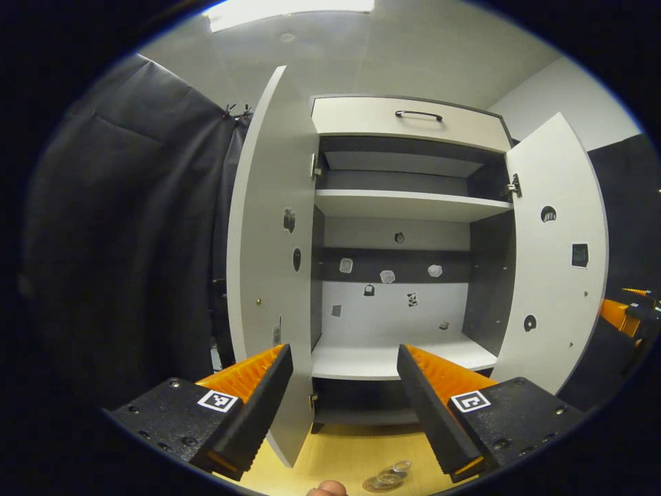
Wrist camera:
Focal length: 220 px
the cabinet at (402, 117) camera range (centimetres): 40.4
deeper of pixel (319, 362) and pixel (527, 251): pixel (319, 362)
pixel (291, 332) z distance from camera (centimetres): 29.4
camera range to pixel (385, 373) (centimetres): 40.9
